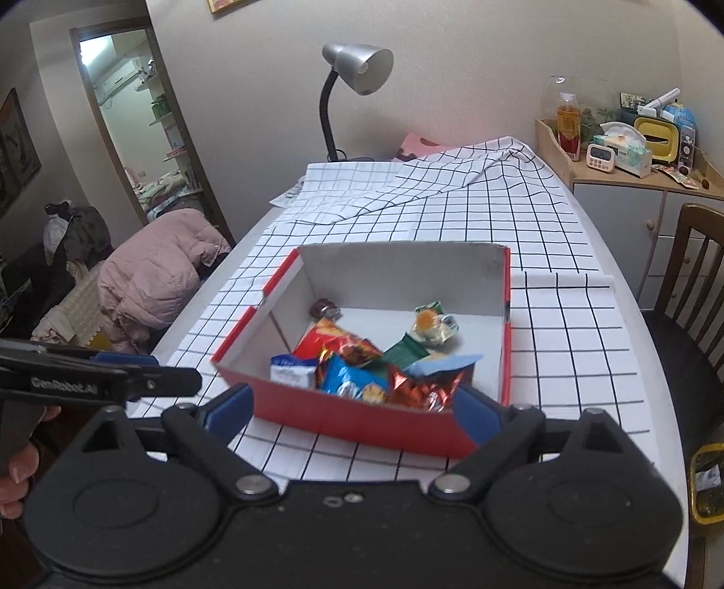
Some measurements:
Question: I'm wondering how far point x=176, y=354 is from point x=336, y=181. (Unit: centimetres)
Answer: Looks like 62.3 centimetres.

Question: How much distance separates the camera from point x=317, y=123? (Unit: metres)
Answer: Estimated at 1.014 metres.

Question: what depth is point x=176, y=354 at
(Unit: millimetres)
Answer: Its depth is about 514 millimetres.

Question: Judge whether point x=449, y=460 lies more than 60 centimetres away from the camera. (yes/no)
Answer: No.

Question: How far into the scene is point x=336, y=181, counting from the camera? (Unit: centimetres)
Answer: Its depth is about 88.8 centimetres.

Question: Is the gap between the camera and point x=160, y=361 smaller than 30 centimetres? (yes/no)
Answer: No.

